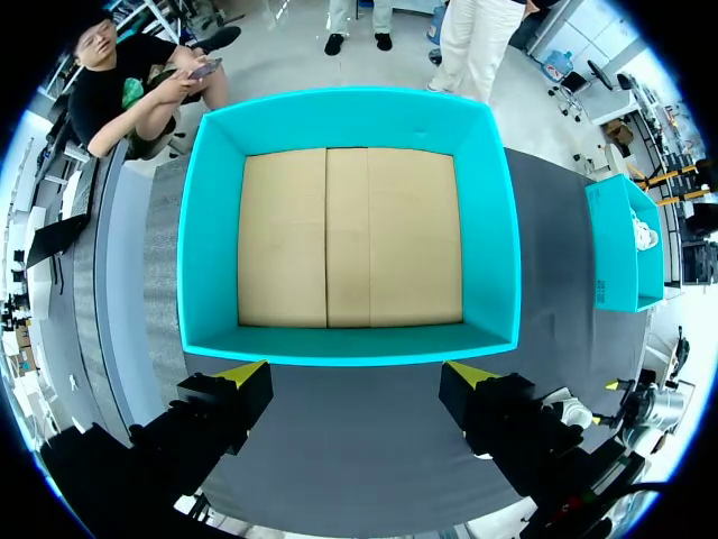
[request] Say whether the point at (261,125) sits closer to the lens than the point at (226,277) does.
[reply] yes
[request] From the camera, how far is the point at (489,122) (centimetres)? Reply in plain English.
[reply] The picture puts the point at (489,122) at a depth of 21.3 cm.
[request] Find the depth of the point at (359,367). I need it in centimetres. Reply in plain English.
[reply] The estimated depth of the point at (359,367) from the camera is 34.9 cm.
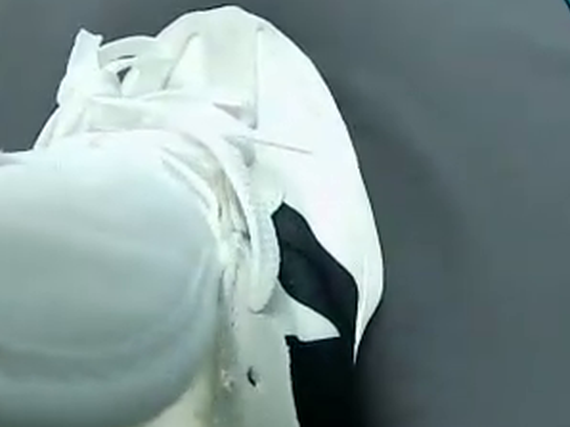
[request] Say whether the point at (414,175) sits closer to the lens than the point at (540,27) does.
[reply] yes
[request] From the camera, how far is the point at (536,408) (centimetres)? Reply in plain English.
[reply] The picture puts the point at (536,408) at a depth of 13.7 cm.
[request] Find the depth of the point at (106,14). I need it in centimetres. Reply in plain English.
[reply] The estimated depth of the point at (106,14) from the camera is 24.9 cm.
